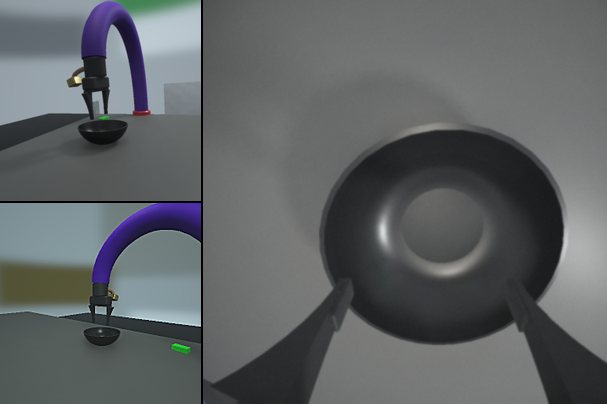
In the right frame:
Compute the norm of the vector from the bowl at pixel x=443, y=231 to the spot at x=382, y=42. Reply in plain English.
They're about 13.6 centimetres apart.

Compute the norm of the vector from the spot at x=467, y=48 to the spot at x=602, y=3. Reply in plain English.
They're about 13.1 centimetres apart.

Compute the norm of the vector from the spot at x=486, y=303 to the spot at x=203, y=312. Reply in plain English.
They're about 36.4 centimetres apart.

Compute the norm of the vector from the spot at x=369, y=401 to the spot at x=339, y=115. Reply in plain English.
They're about 35.8 centimetres apart.

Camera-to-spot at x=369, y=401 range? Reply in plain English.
It's about 27.3 centimetres away.

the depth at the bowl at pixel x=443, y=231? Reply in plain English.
17.3 centimetres or so.

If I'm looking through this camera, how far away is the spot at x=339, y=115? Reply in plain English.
15.7 centimetres, roughly.

